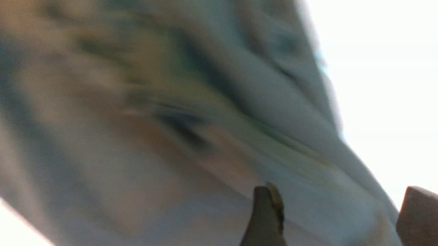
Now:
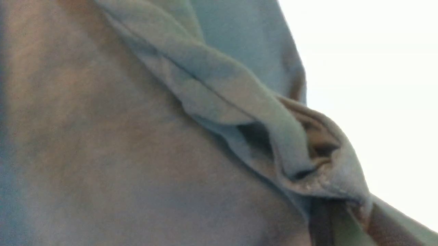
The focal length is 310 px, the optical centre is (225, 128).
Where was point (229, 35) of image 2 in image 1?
out of view
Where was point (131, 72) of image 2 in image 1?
out of view
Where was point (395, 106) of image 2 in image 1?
out of view
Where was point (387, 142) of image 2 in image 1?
out of view
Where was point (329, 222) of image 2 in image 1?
on the gripper
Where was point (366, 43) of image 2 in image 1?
out of view
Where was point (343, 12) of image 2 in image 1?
out of view
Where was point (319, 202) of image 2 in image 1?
on the gripper
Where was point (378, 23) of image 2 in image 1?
out of view
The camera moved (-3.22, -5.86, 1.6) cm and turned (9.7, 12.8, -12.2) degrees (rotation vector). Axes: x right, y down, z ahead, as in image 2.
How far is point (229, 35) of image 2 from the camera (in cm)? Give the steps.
Same point in image 1: out of view, so can't triangulate
Estimated depth ≈ 17.2 cm
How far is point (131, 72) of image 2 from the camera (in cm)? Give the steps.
Same point in image 1: out of view, so can't triangulate
Estimated depth ≈ 16.5 cm
